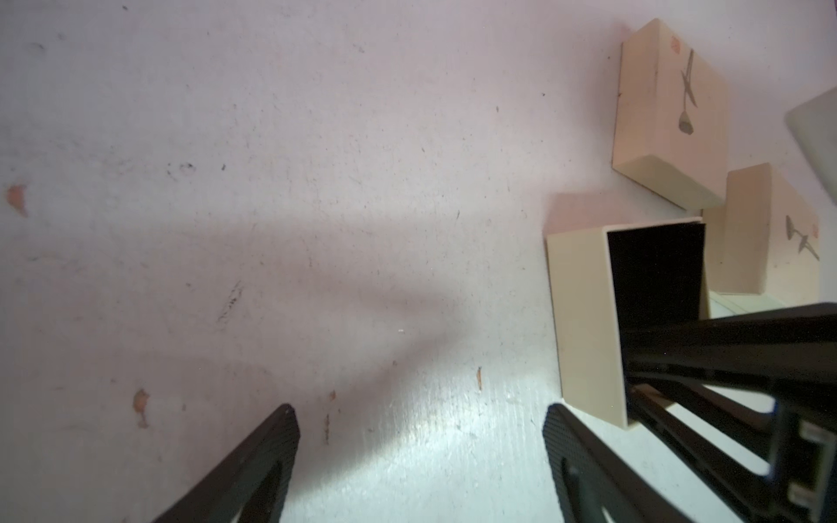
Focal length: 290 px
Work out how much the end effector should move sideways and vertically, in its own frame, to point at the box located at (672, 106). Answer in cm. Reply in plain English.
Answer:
Shift 15.7 cm to the right and 8.5 cm up.
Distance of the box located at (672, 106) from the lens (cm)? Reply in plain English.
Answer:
That's 18.0 cm.
